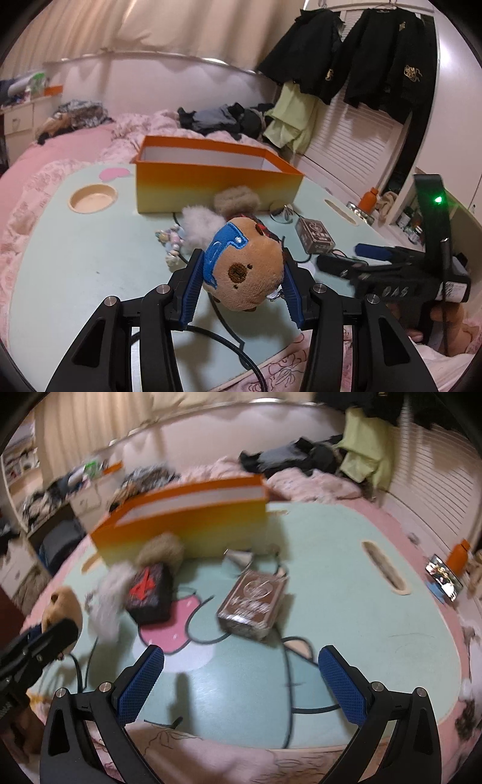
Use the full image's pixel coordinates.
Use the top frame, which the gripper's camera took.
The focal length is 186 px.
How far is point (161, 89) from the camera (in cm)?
109.9
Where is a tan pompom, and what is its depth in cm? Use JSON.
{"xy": [238, 196], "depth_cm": 22.2}
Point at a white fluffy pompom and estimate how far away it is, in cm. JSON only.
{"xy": [196, 223], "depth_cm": 17.7}
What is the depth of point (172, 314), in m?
0.063
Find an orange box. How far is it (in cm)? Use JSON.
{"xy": [217, 184], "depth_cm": 22.4}
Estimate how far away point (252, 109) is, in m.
1.294
